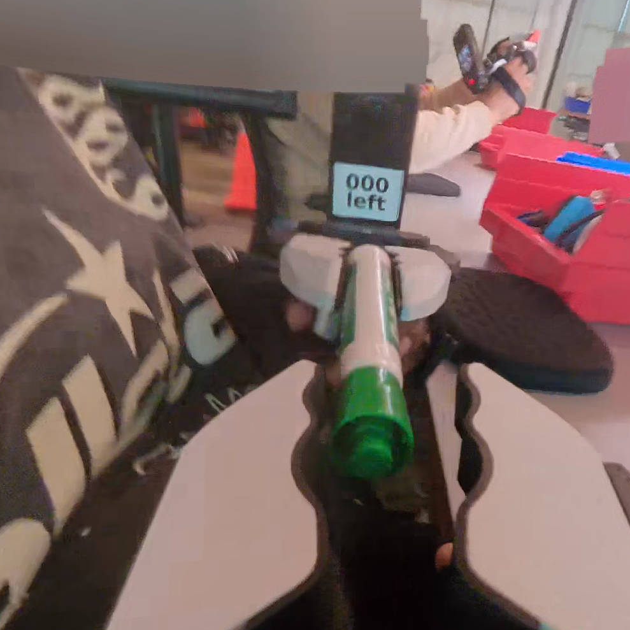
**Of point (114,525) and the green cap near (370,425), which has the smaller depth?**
point (114,525)

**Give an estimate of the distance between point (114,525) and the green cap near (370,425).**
~52 millimeters

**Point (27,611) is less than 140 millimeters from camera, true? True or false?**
true

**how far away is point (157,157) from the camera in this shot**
~599 millimeters

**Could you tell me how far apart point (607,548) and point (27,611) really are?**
~81 millimeters

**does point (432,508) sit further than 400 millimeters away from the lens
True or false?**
false

